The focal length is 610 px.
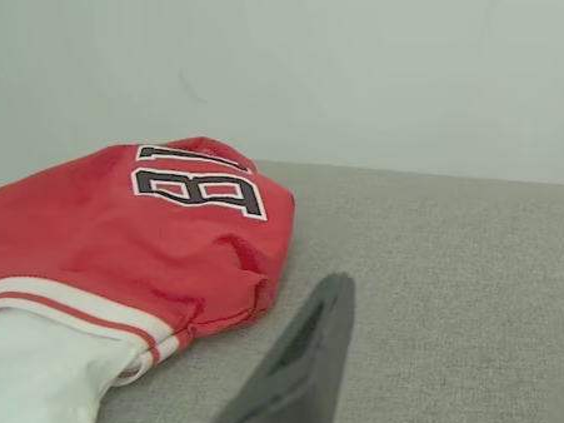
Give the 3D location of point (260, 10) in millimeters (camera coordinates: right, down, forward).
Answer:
(-17, -203, 667)

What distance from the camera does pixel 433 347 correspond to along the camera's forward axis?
0.914 ft

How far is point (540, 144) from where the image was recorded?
24.53 inches

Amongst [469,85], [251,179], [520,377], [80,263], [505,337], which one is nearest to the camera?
[520,377]

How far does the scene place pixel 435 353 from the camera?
0.274 meters

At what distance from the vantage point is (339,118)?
684 millimetres

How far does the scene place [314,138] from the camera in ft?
2.306

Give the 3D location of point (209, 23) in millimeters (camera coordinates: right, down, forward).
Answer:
(-68, -192, 689)

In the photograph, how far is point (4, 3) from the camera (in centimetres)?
74.9

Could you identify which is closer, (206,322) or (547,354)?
(547,354)

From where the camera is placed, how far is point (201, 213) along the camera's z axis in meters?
0.336

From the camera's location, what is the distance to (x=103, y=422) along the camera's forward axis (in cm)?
27.0

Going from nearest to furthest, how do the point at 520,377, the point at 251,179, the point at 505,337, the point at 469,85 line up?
1. the point at 520,377
2. the point at 505,337
3. the point at 251,179
4. the point at 469,85

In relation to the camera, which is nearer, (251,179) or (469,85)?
(251,179)

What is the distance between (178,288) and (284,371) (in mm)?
213

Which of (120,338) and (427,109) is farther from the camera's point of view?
(427,109)

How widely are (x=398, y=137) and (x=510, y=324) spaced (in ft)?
1.348

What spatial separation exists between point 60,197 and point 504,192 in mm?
288

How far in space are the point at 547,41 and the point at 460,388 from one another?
1.501ft

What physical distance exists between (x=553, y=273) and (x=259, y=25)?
0.450m

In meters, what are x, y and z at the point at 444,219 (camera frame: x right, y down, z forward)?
(0.108, 0.004, 0.402)

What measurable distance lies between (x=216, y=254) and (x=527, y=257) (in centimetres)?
17.7

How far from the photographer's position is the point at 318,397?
3.39 inches
